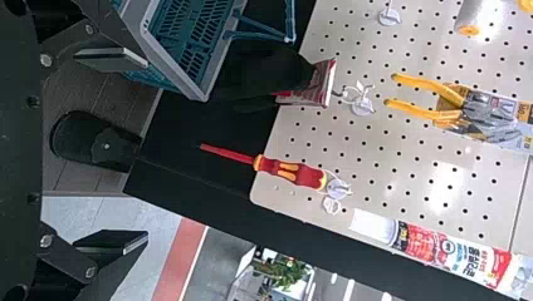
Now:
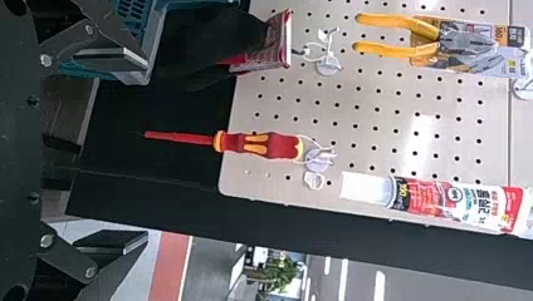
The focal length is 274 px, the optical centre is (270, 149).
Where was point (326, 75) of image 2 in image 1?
[358, 115]
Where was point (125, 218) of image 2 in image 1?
[168, 205]
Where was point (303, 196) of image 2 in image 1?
[320, 217]
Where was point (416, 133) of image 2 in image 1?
[431, 181]
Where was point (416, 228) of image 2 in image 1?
[416, 265]
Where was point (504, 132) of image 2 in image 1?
[516, 195]
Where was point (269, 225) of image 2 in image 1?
[286, 235]
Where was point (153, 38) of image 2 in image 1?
[217, 63]
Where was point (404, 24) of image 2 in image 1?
[433, 89]
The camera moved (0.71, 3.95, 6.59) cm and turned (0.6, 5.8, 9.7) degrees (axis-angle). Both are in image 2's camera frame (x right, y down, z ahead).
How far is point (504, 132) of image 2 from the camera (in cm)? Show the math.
Match in image 1: (516, 195)
Lens distortion: small
Corrected for the turn = (516, 195) rotated by (-0.6, -5.8, -9.7) degrees = (474, 158)
Disparity in x = 474 - 504 = -30 px
Pixels from centre = 474 - 270 = 204 px
Depth = (focal length × move right - pixels from centre × move ahead) / disparity = (274 × 0.71 - 204 × 6.59) / (-30) = (194.54 - 1344.36) / (-30) = -1149.82 / (-30) = 38.3 cm
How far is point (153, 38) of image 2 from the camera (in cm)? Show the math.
Match in image 1: (217, 63)
Lens distortion: small
Corrected for the turn = (217, 63) rotated by (-0.6, -5.8, -9.7) degrees = (174, 77)
Disparity in y = 77 - 38 = 39 px
Pixels from centre = 77 - 149 = -72 px
Depth = (focal length × move down - pixels from centre × move ahead) / disparity = (274 × 3.95 - (-72) × 6.59) / 39 = (1082.3 - (-474.48)) / 39 = 1556.78 / 39 = 39.9 cm
